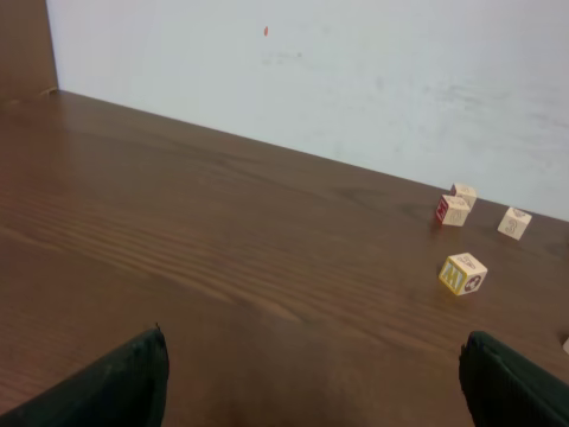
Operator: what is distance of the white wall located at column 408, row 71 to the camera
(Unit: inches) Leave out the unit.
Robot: 20.8
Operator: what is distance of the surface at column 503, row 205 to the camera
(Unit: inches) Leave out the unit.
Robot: 22.7
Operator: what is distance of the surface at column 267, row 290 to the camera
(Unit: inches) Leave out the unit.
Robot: 13.9
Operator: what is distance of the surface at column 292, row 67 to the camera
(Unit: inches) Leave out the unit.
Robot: 22.5
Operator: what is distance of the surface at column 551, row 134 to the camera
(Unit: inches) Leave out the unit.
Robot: 20.2
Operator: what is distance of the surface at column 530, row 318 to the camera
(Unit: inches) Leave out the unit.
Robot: 14.5
